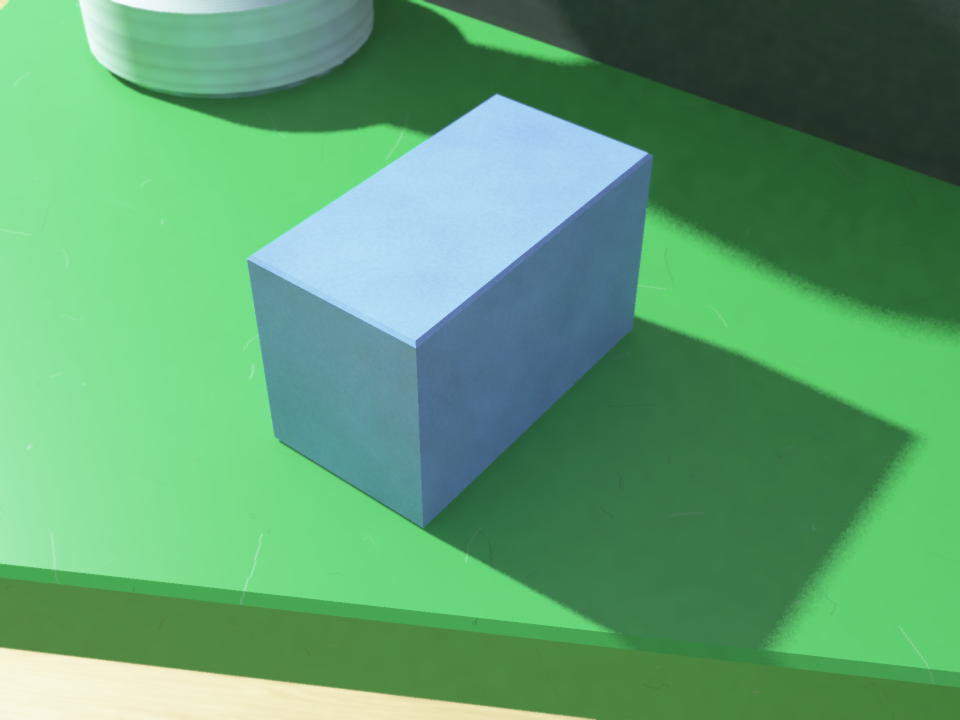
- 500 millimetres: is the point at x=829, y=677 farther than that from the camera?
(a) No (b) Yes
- (a)
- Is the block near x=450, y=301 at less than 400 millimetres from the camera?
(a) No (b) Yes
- (b)
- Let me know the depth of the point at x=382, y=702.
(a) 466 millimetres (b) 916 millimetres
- (b)
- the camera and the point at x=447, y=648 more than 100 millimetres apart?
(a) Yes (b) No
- (a)
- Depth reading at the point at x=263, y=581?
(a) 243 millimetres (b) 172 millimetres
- (a)
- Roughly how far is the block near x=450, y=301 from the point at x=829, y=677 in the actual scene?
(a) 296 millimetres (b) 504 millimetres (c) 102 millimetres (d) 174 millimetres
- (c)
